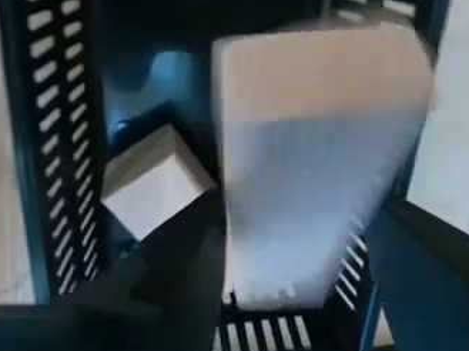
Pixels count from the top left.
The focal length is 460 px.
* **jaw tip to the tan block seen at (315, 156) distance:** 4 cm
